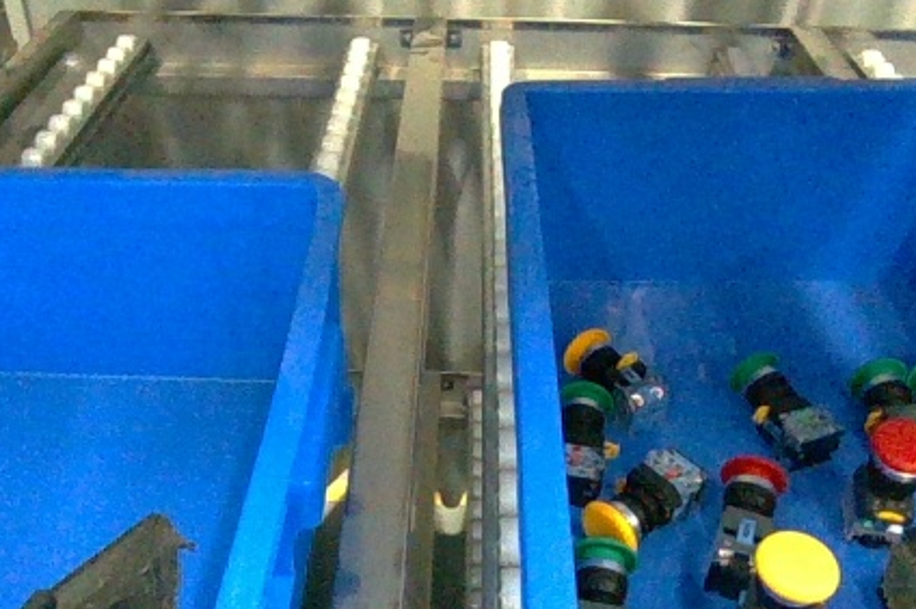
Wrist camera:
**Question:** Is it an upward or downward move in the gripper's image to point at the yellow button at (798, 571)?
**Answer:** down

**Question:** lateral delta fingertips to the yellow button at (798, 571)
Measure in cm. Round it.
**Answer:** right by 16

**Question:** What's the depth to the yellow button at (798, 571), in cm? Round it.
**Answer:** 42

